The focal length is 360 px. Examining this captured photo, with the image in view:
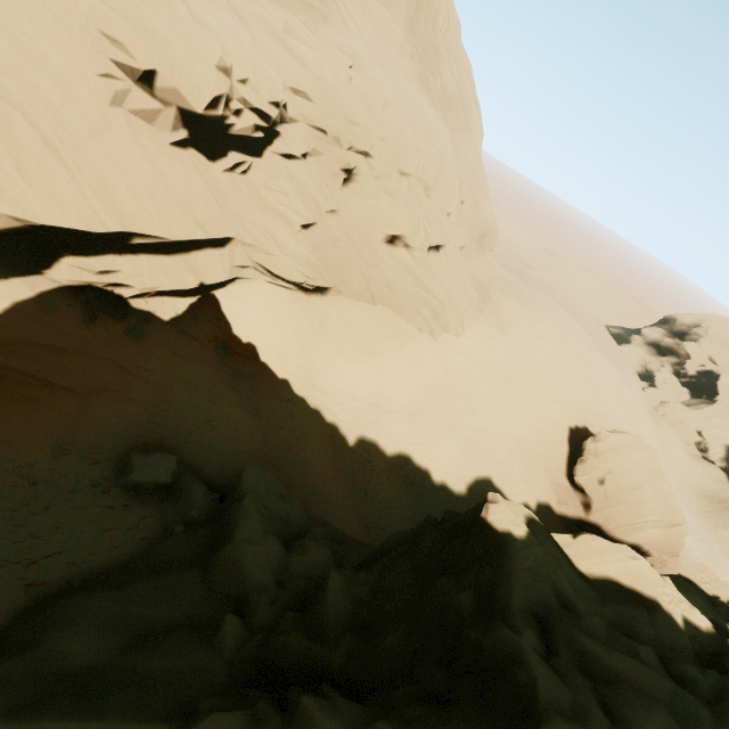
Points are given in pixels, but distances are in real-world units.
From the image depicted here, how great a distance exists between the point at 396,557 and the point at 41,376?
12494mm

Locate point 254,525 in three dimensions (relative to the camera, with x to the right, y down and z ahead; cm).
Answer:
(-345, 506, 1145)

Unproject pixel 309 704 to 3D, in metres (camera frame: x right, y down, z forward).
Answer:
(-1.06, 6.52, 6.99)

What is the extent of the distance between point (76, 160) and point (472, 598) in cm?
1608

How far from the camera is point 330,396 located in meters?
22.3

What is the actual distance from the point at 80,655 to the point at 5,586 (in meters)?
2.84

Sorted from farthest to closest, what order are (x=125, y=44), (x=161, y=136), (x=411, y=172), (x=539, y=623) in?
(x=411, y=172)
(x=161, y=136)
(x=125, y=44)
(x=539, y=623)

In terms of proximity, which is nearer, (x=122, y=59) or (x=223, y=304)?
(x=122, y=59)

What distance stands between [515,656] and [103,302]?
1682cm

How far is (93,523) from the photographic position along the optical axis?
35.2 ft

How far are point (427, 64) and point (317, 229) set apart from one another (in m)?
15.2

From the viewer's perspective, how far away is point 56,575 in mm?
9500

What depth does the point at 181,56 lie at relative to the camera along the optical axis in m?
11.7

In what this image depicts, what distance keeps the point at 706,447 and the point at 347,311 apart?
5807 cm

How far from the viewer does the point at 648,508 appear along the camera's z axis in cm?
2655

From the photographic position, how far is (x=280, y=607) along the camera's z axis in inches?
382

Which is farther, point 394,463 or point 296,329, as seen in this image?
point 394,463

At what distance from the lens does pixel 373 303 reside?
80.4ft

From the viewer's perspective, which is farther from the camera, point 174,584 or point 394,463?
point 394,463

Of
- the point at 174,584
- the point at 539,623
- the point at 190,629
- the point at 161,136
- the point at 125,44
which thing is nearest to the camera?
the point at 539,623

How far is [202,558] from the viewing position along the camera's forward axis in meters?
10.8

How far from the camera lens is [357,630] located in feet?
28.1

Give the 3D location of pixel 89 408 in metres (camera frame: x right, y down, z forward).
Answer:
(-9.52, 1.52, 12.61)
